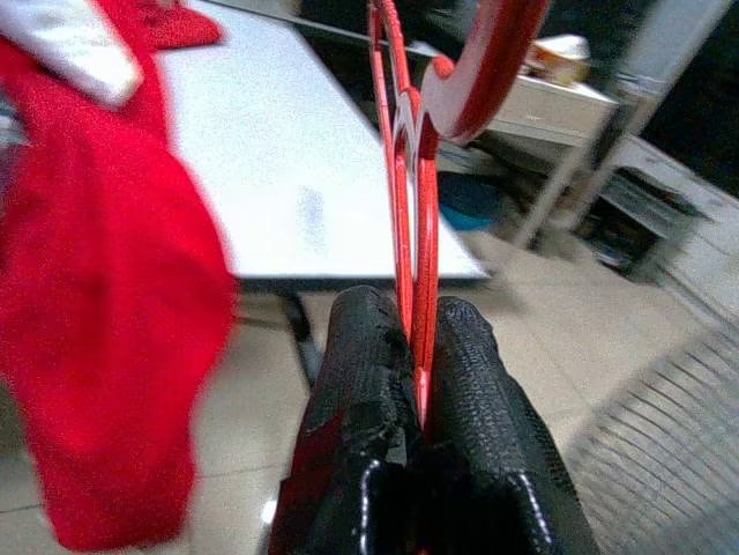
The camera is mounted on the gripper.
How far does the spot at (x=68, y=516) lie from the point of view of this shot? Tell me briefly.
Along the camera's viewing axis, the spot at (x=68, y=516) is 23.3 cm out.
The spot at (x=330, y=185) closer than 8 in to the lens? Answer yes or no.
no
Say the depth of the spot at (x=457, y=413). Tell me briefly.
The camera is separated from the spot at (x=457, y=413) by 6.1 cm.
